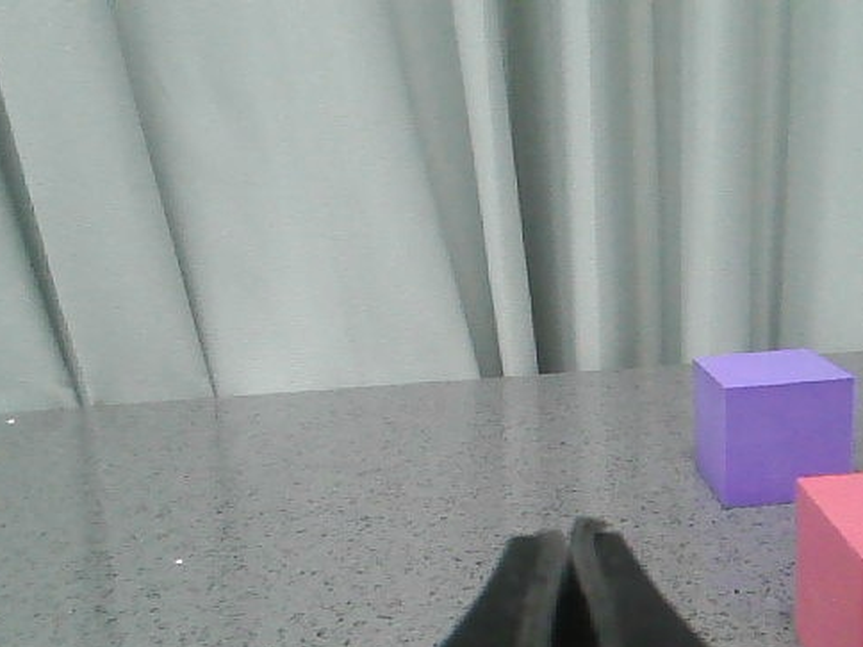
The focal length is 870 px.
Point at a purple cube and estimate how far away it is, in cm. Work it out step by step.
Position in the image: (772, 409)
Endpoints: (695, 429), (850, 425)
Apparent span = √((850 − 695)² + (429 − 425)²) = 155 px
Real span ≈ 7.8 cm
Depth = focal length × real span ÷ apparent span = 870 × 7.8 ÷ 155 = 43.8 cm
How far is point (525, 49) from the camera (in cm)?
63.3
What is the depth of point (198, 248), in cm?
64.5
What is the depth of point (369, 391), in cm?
65.6
